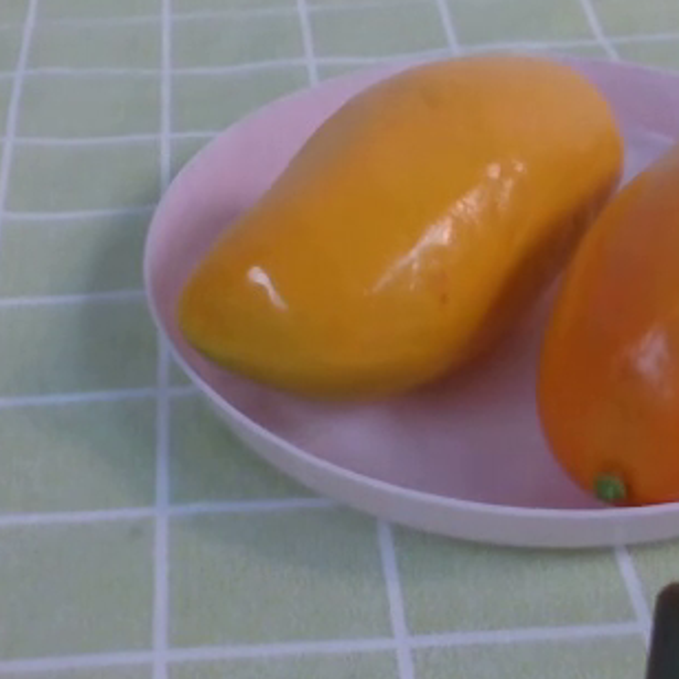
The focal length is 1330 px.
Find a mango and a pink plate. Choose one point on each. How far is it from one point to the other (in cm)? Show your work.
Mango: pixel (433, 208), depth ≈ 27.7 cm
Pink plate: pixel (453, 459), depth ≈ 29.0 cm
Gap in the image plane ≈ 5.3 cm
Depth gap = 29.0 - 27.7 = 1.3 cm
Total distance = √(gap in the image plane² + depth gap²) = √(5.3² + 1.3²) = 5.5 cm
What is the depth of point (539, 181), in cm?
28.9
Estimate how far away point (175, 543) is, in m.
0.278
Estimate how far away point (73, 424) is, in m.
0.308
